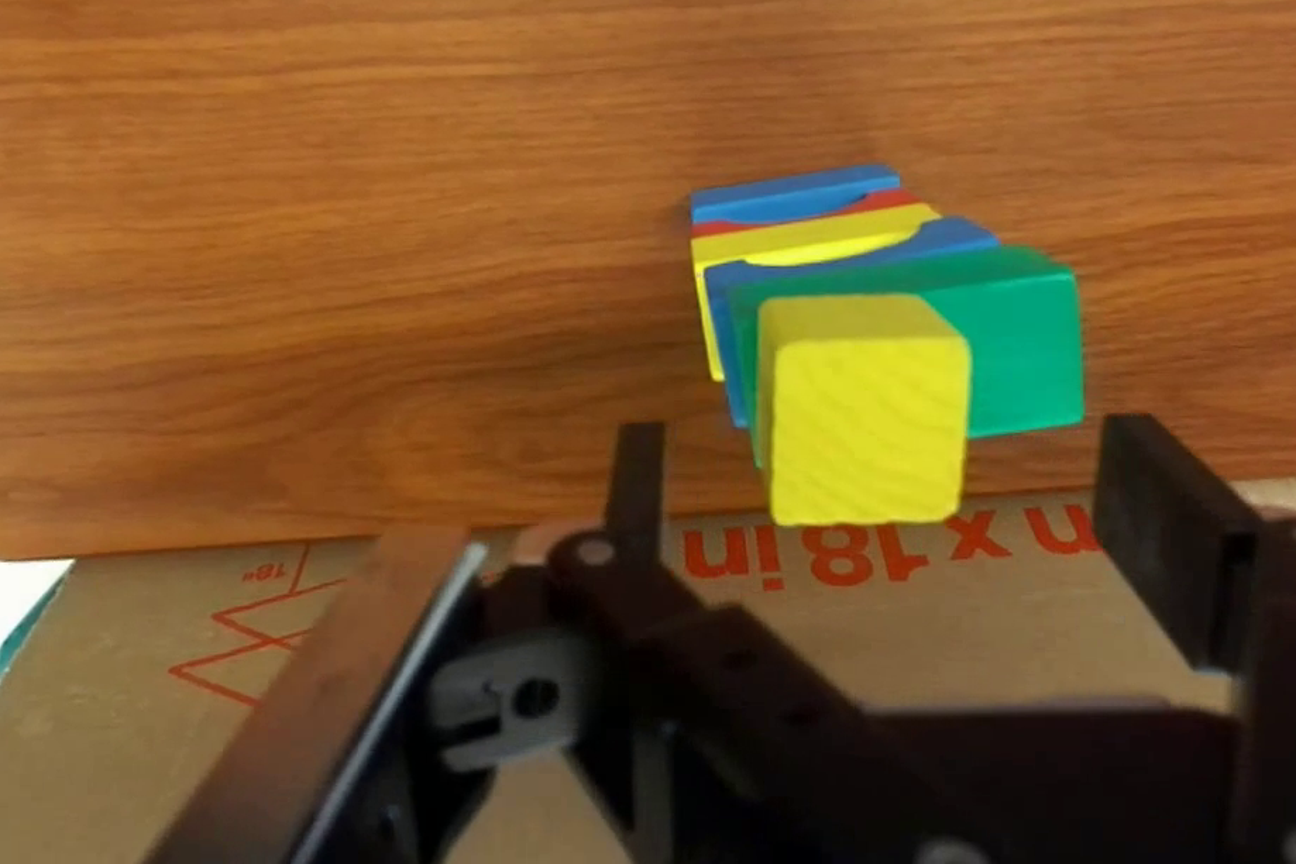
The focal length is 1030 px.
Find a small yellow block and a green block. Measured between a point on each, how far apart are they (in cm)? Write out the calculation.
Small yellow block: at (870, 427), depth ≈ 15.9 cm
Green block: at (1027, 357), depth ≈ 18.2 cm
Offset across the image ≈ 3.3 cm
Depth offset = 18.2 - 15.9 = 2.3 cm
Total distance = √(offset across the image² + depth offset²) = √(3.3² + 2.3²) = 4.0 cm
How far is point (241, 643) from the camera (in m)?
0.333
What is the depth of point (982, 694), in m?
0.304
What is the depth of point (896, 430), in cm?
16.0
